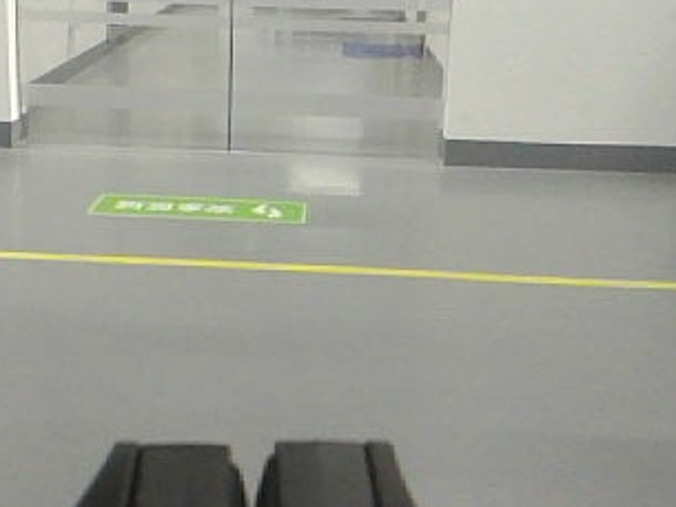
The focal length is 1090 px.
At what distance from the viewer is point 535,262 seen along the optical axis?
10.884 feet

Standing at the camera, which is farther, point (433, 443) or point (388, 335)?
point (388, 335)

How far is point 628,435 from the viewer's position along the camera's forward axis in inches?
90.64

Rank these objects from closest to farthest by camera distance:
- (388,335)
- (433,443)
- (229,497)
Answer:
(229,497) < (433,443) < (388,335)

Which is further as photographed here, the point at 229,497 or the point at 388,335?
the point at 388,335

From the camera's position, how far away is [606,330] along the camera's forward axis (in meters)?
2.832

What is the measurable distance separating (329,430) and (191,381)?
0.367m

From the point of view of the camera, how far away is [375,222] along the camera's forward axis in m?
3.660

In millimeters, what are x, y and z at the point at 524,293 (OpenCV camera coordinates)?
(509, 109, 3057)

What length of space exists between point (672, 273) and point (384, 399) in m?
1.271

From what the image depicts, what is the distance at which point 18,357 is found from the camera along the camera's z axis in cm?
248.5

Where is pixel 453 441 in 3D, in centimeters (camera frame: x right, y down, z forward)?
(22.9, 37.7, 222.9)

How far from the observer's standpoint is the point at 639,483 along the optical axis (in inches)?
83.31

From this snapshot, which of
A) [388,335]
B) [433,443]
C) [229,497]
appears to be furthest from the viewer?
[388,335]

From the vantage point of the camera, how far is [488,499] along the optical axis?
6.669ft

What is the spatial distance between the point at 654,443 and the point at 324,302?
0.963 m

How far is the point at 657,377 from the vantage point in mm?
2576

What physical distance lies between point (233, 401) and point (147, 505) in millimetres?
2259

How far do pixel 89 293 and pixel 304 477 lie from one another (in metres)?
2.873

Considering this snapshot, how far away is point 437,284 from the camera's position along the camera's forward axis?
3.104m

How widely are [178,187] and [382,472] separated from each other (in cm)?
395.0

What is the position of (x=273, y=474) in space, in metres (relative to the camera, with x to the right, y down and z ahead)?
(-0.007, 0.023, 0.116)
